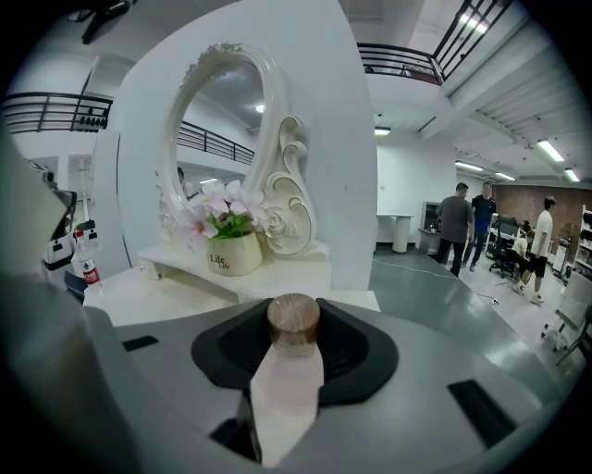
measured depth of the table at 277,277: 0.9 feet
measured depth of the surface at 350,209: 1.0 feet
measured depth of the surface at 418,172: 7.3 feet
measured depth of the surface at 339,143: 0.9 feet
measured depth of the surface at 262,231: 1.1 feet
